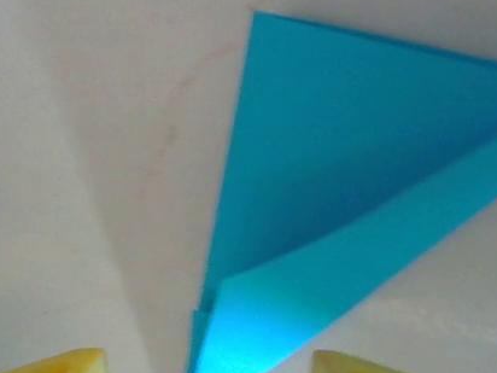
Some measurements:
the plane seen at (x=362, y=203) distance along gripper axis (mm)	61
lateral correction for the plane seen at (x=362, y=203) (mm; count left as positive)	-47
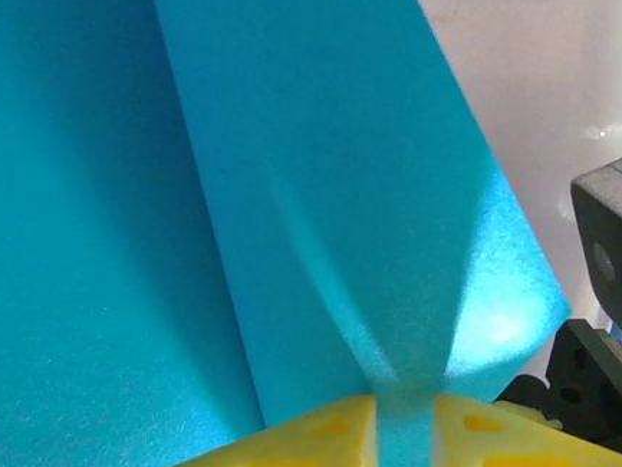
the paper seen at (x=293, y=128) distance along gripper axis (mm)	6
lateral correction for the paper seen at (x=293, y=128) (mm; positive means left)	16
